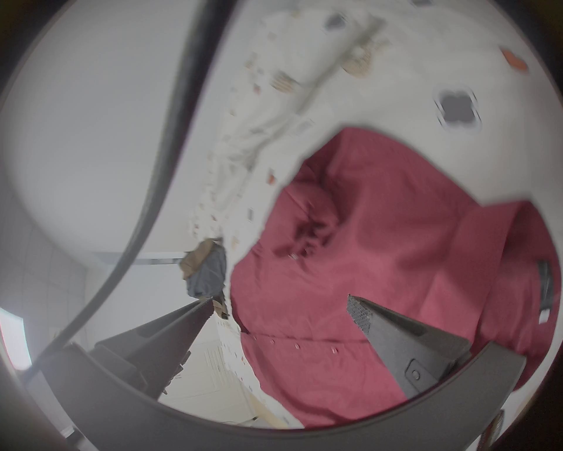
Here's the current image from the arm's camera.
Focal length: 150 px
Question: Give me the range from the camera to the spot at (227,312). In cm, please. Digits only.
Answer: 70.8

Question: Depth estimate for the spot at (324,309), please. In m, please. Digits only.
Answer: 0.194

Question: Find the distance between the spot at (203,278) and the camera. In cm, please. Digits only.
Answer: 67.2

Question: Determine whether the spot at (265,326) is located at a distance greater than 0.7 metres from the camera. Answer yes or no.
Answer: no

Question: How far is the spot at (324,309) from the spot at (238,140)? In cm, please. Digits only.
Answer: 43.9

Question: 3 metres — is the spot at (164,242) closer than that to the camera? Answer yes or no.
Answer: yes

